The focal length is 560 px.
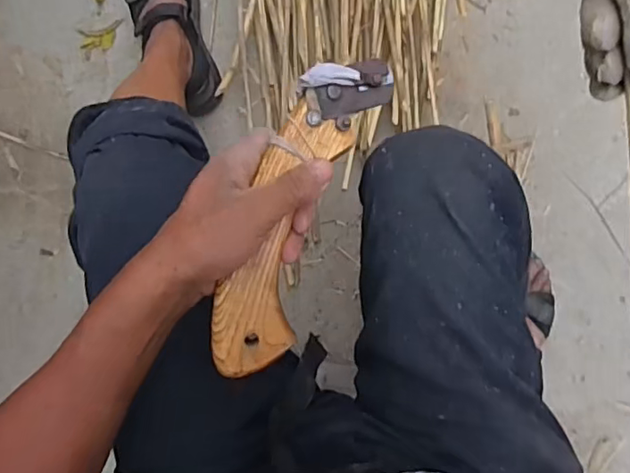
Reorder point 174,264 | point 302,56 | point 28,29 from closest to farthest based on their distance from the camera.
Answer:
point 174,264 < point 302,56 < point 28,29

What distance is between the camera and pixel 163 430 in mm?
496

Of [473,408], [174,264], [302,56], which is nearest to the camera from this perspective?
[174,264]

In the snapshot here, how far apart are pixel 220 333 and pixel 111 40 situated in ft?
2.383

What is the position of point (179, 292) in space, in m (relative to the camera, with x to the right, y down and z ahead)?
(-0.084, 0.034, 0.344)

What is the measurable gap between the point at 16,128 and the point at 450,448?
33.86 inches

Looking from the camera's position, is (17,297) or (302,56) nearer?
(302,56)

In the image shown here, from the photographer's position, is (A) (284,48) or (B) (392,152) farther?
(A) (284,48)

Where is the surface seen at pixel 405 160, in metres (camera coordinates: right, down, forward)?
(0.078, -0.067, 0.482)

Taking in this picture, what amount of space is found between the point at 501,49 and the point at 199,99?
476mm

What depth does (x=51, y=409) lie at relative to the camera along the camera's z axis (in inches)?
13.20

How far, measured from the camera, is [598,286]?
0.871 m

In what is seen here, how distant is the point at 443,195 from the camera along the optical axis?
46.2 centimetres

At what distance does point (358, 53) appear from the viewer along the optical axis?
2.766 feet

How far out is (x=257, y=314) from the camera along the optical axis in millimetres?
364

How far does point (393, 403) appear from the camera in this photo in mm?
492

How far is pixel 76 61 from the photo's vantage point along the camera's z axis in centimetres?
91.4

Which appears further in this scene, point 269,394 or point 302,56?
point 302,56

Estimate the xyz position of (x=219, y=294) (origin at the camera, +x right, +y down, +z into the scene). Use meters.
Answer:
(-0.062, 0.037, 0.360)

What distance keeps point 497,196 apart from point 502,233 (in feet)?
0.105

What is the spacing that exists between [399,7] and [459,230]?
18.35 inches

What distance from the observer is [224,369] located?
36.1cm

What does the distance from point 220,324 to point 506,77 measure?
0.689 meters
